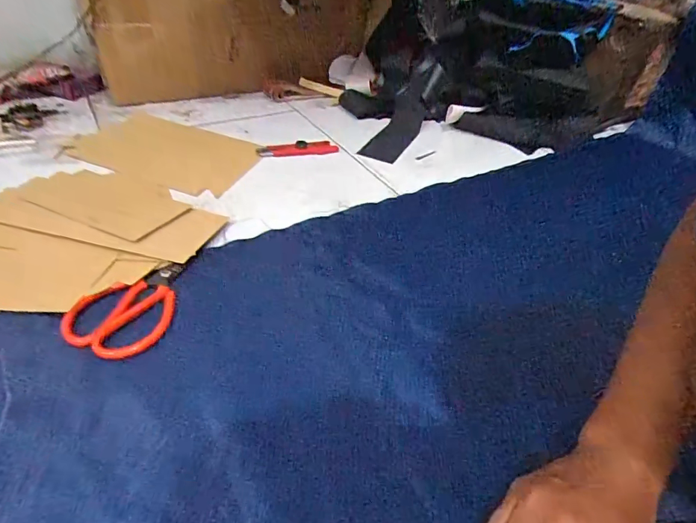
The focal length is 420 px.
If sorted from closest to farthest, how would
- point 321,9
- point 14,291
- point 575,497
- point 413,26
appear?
point 575,497, point 14,291, point 321,9, point 413,26

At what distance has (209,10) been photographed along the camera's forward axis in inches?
34.34

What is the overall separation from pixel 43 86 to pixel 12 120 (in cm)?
20.8

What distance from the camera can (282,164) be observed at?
0.765 m

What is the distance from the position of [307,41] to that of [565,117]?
63.9 cm

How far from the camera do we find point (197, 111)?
92.4 centimetres

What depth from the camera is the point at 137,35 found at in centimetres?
90.8

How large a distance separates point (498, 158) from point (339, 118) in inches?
14.63

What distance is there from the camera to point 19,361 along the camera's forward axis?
402 mm

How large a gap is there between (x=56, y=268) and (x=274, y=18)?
68.7cm

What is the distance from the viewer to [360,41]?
3.522ft

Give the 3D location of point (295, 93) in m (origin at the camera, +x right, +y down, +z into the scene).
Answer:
(-0.128, -0.406, 1.007)

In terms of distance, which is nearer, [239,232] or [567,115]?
[239,232]

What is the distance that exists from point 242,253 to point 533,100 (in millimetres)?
721

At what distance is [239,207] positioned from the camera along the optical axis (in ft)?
2.099

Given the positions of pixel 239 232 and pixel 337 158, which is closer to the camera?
pixel 239 232

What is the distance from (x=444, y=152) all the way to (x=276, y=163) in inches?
13.31

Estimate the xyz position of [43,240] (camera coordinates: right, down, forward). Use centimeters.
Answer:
(-40.2, -2.7, 54.8)

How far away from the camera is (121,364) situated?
424 mm

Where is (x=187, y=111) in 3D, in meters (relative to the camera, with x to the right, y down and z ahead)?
(-0.357, -0.333, 0.925)

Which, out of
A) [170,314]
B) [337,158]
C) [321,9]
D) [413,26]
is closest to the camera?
[170,314]

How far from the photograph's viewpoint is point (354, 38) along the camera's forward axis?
1058mm

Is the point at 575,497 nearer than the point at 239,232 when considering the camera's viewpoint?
Yes
